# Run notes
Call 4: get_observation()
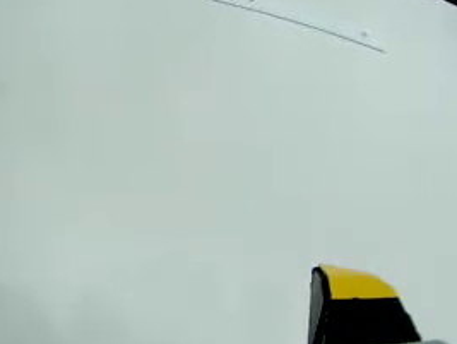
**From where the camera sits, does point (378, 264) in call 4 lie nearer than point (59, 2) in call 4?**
Yes.

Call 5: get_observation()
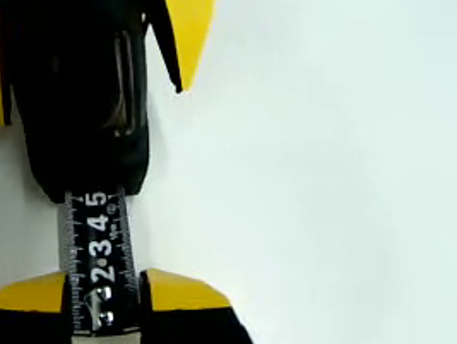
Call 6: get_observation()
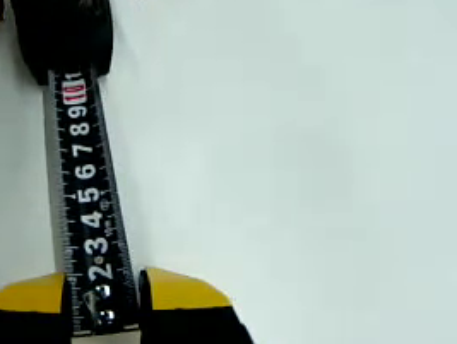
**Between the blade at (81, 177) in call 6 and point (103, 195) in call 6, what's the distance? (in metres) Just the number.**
0.012

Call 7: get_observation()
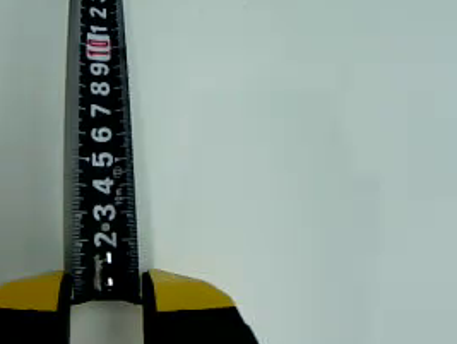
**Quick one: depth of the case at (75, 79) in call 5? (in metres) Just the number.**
0.098

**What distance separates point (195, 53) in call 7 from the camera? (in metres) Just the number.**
0.167

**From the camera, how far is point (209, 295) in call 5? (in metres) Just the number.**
0.099

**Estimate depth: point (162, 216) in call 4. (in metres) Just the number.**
0.243

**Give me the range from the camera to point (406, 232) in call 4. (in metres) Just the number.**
0.264

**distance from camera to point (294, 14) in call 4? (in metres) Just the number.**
0.548

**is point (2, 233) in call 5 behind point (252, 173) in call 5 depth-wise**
No.

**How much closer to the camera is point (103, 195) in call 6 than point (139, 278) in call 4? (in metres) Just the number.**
0.081

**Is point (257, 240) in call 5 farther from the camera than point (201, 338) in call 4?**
No.

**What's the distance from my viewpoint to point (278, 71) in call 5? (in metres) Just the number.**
0.203

